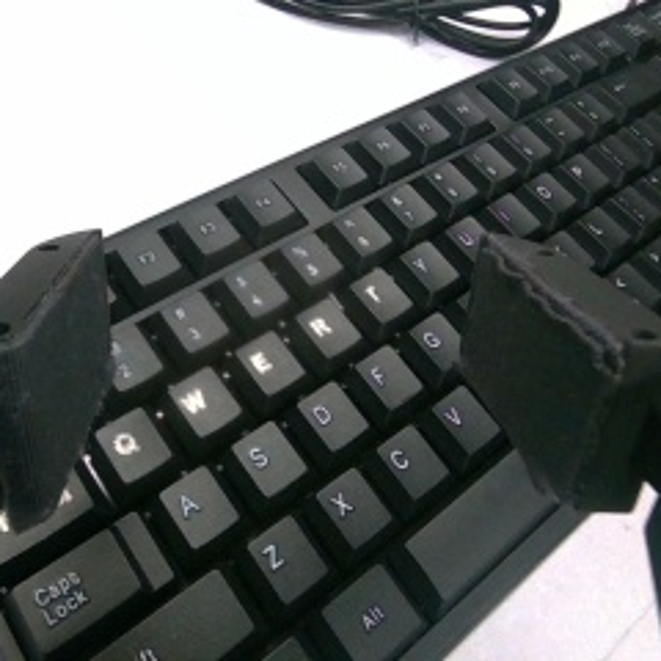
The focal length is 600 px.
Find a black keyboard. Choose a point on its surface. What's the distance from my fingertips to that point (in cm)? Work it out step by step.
Where the fingertips would meet: pixel (274, 304), depth: about 10.8 cm
Black keyboard: pixel (301, 516), depth: about 13.3 cm
Ahead = object depth - fingertip depth = 13.3 - 10.8 = 2.5 cm
Right of the fingertips: about 0.7 cm
Down from the fingertips: about 4.6 cm
Distance = sqrt(ahead^2 + right^2 + down^2) = sqrt(2.5^2 + 0.7^2 + 4.6^2) = 5.3 cm
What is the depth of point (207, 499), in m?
0.13
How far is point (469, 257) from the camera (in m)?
0.17
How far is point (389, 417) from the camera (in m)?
0.14
